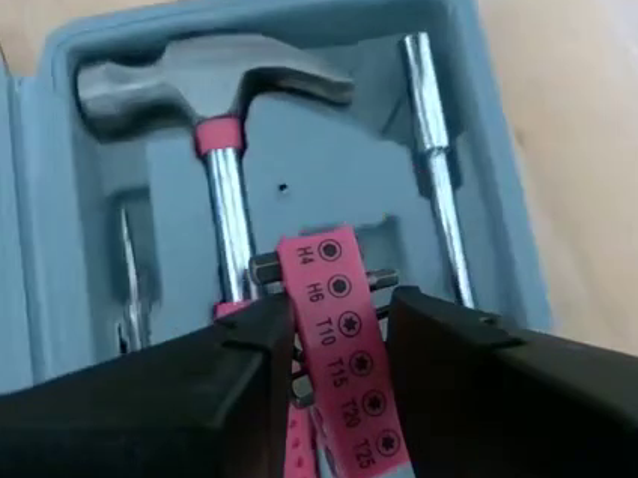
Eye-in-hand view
how much behind the surface at (56, 242) is the surface at (551, 181) -> 2.5 cm.
Quick one: depth of the surface at (167, 60)? -> 12.9 cm.
When you look at this picture and think about how far things are from the camera, which would you say is nearer, the surface at (211, 472) or the surface at (586, 18)? -> The surface at (211, 472).
The surface at (264, 124) is how far from the camera? -> 13.8 cm.
